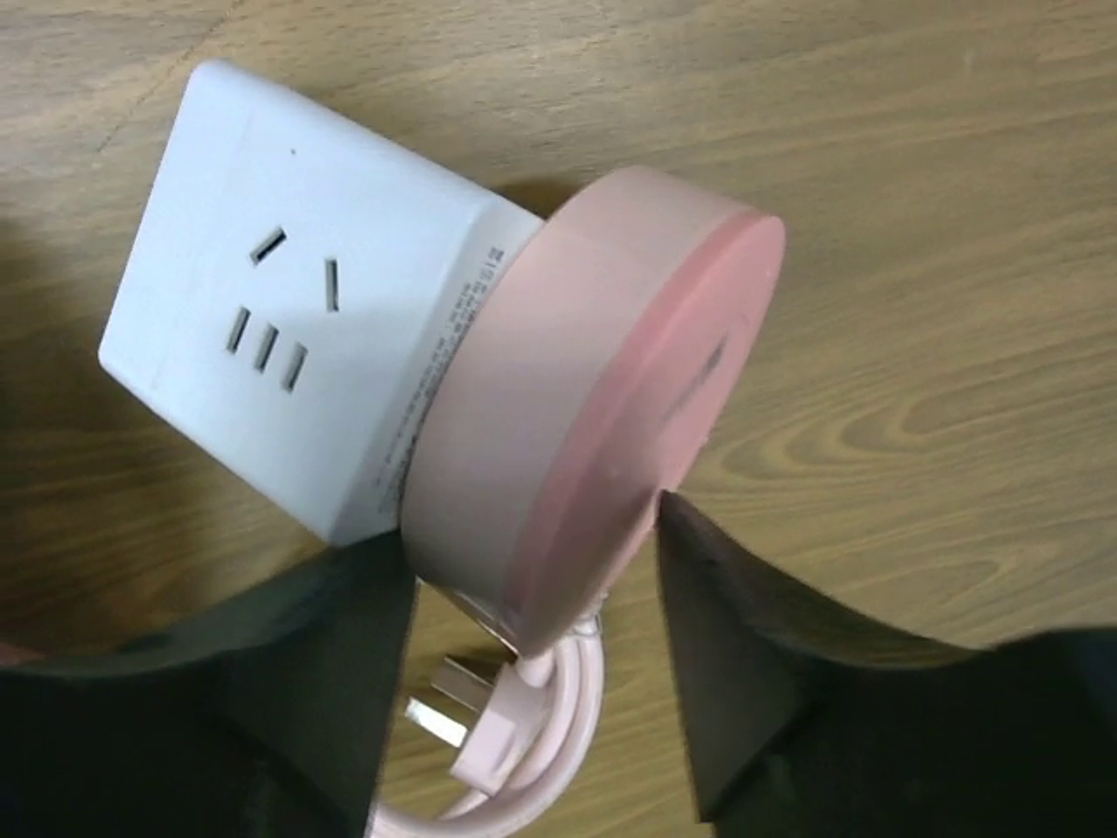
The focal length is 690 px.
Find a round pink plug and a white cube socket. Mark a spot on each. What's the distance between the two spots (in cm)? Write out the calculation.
Round pink plug: pixel (594, 384), depth ≈ 9.6 cm
White cube socket: pixel (297, 280), depth ≈ 10.2 cm
Difference in the image plane ≈ 4.6 cm
Depth difference = 10.2 - 9.6 = 0.6 cm
Straight-line distance = √(difference in the image plane² + depth difference²) = √(4.6² + 0.6²) = 4.6 cm
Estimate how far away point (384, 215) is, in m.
0.096
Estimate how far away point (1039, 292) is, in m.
0.226
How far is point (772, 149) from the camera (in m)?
0.184
